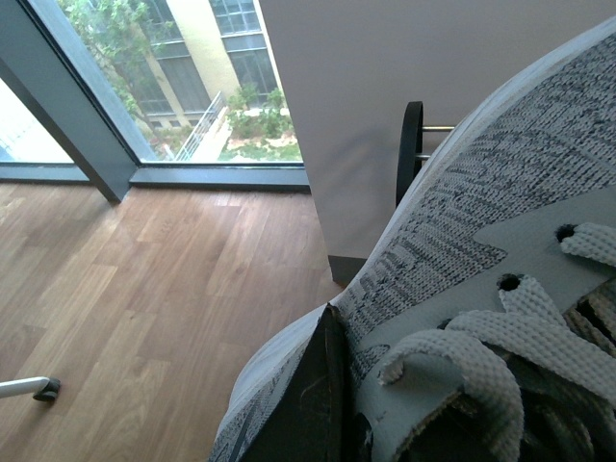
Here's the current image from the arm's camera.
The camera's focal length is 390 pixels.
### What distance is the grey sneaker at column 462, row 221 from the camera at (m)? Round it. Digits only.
0.09

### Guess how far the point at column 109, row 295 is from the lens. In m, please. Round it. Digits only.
1.10

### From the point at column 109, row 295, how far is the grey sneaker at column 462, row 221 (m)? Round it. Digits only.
1.20

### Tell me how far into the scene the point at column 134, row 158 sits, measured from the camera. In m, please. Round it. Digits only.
1.34

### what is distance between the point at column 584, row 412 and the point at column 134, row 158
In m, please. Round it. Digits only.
1.47

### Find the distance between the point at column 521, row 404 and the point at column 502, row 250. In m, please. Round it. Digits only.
0.03

